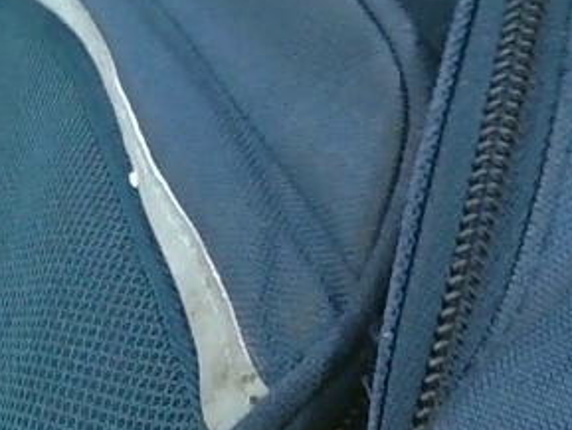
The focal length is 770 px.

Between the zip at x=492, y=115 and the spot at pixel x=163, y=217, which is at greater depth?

the spot at pixel x=163, y=217

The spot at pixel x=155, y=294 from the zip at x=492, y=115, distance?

about 7.9 centimeters

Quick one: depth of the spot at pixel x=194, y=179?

about 15.1 centimeters

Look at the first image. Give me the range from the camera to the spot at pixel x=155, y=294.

about 14.5 centimeters

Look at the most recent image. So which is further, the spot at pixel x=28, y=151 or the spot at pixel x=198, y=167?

the spot at pixel x=28, y=151

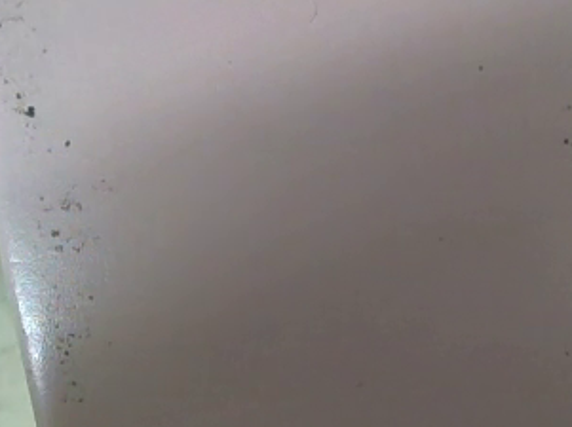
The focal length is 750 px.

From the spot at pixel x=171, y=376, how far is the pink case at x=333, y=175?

about 2.5 centimeters

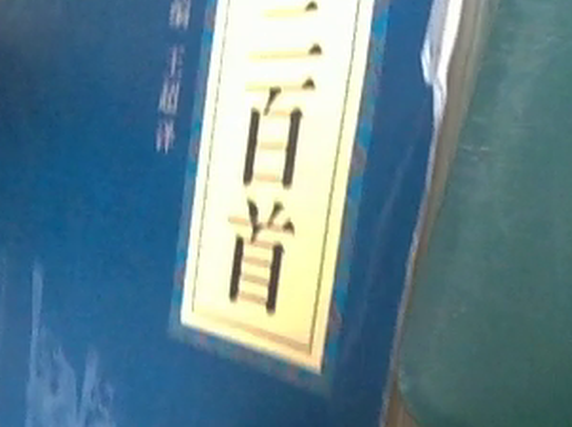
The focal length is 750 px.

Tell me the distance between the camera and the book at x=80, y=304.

about 13.7 centimeters

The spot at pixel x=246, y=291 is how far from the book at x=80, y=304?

about 4.1 centimeters

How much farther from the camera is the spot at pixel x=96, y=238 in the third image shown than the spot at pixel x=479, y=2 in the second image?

7.3 centimeters

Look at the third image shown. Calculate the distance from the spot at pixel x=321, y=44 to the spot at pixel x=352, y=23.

about 0.5 centimeters

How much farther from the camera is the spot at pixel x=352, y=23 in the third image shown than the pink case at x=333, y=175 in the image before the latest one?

3.4 centimeters

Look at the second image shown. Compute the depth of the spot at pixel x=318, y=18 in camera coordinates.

about 6.5 centimeters

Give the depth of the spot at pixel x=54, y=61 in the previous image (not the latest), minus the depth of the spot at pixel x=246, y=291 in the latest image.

-4.2 centimeters

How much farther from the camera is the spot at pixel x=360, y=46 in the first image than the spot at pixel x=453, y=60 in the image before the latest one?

7.7 centimeters

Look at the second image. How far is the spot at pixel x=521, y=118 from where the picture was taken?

about 6.3 centimeters

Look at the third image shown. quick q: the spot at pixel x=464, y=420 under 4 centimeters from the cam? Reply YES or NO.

NO

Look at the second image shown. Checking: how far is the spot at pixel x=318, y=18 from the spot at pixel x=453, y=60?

about 1.2 centimeters

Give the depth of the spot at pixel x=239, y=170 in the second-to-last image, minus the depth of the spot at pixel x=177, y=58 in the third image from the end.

-10.3 centimeters

